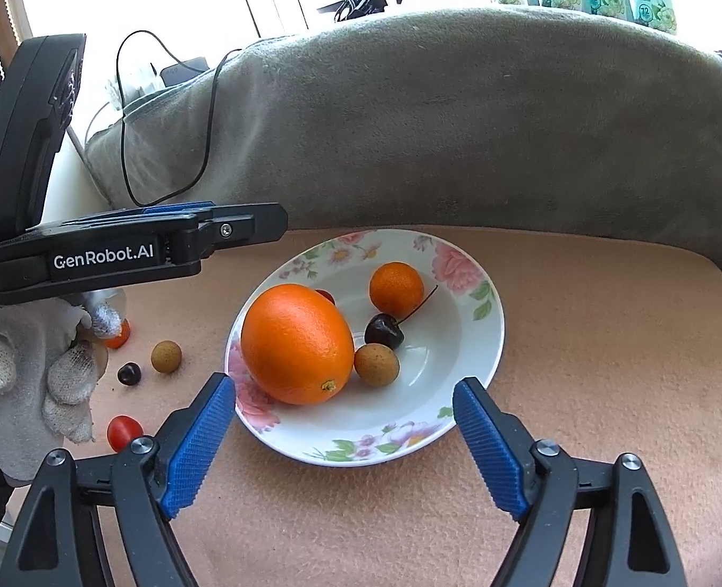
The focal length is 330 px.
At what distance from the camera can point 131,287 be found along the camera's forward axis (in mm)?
364

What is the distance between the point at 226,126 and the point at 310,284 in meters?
0.164

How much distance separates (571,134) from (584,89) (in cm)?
3.6

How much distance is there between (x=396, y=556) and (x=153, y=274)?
165 millimetres

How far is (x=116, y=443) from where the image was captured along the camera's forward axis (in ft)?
0.583

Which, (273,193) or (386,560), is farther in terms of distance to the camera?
(273,193)

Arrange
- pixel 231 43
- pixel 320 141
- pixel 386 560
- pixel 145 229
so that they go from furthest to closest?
pixel 231 43 → pixel 320 141 → pixel 386 560 → pixel 145 229

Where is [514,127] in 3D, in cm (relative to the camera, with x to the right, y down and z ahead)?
(10.4, -11.0, 18.2)

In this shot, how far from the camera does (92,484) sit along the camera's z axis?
50 millimetres

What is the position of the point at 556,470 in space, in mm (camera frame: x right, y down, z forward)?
(49, 43, 62)

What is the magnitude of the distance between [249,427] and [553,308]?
0.208m

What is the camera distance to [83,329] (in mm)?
103

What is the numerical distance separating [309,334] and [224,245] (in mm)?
64

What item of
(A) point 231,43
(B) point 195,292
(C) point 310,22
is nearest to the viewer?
(B) point 195,292

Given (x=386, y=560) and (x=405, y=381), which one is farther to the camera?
(x=405, y=381)

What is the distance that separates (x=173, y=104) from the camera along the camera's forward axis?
0.242 meters

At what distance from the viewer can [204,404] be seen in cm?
8.9

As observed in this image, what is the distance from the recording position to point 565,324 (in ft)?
0.621

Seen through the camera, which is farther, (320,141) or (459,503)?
(320,141)

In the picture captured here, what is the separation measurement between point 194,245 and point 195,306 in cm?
23.0

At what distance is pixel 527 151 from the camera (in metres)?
0.191

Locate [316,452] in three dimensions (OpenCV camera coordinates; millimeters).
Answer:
(-21, 80, 149)

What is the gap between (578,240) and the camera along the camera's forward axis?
22.3 cm
